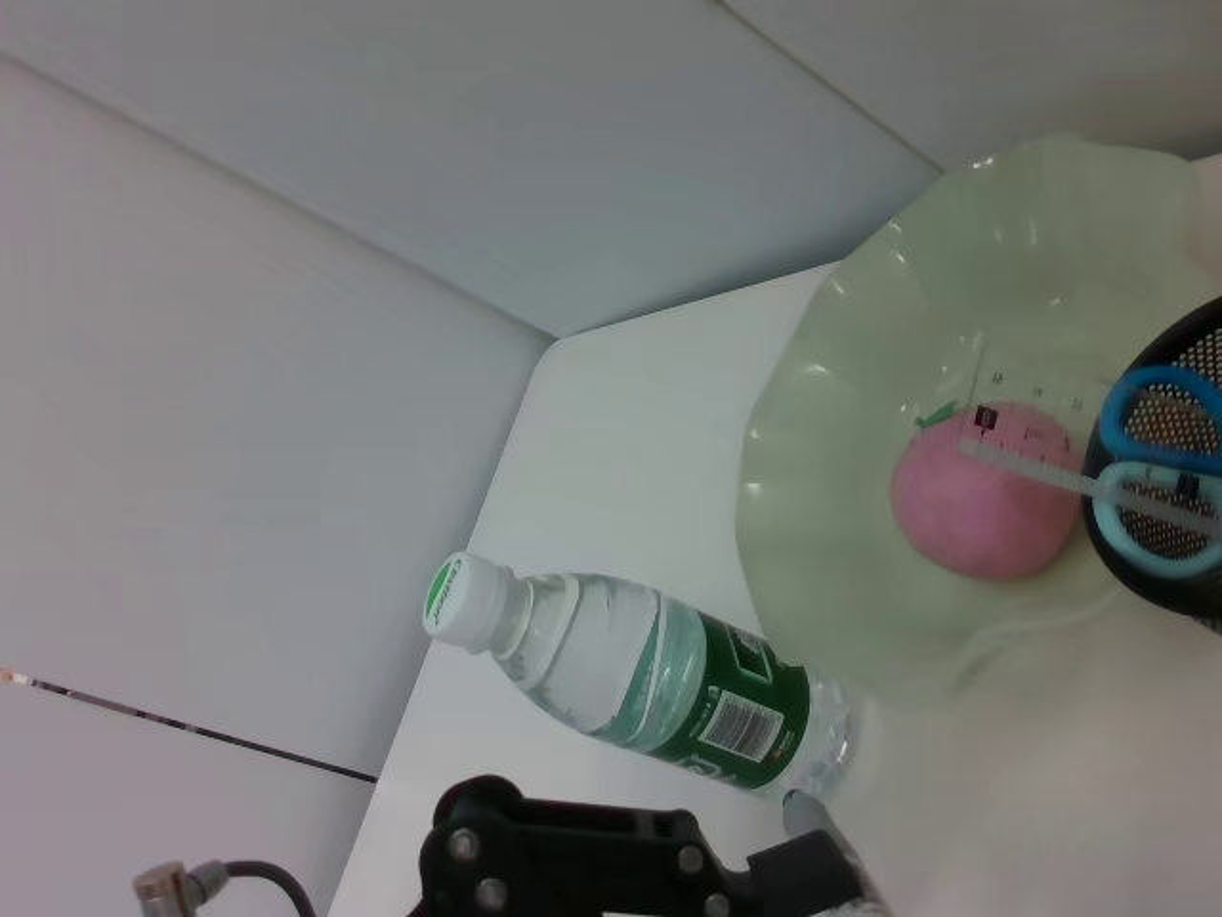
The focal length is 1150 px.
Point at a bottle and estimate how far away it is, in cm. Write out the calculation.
Location: (650, 677)
Edges: (608, 742), (666, 596)
Size in pixels = √((666 − 608)² + (742 − 596)²) = 157 px
Real size ≈ 5.7 cm
Distance = focal length × real size / size in pixels = 1150 × 5.7 / 157 = 41.8 cm
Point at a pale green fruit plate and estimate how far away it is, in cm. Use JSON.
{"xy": [860, 383], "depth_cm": 49.8}
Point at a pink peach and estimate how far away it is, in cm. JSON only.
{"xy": [974, 505], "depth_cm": 39.0}
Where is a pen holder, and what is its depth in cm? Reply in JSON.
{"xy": [1188, 348], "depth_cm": 28.8}
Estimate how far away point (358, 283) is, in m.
0.821
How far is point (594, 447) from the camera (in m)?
0.757
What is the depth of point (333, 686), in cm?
83.3
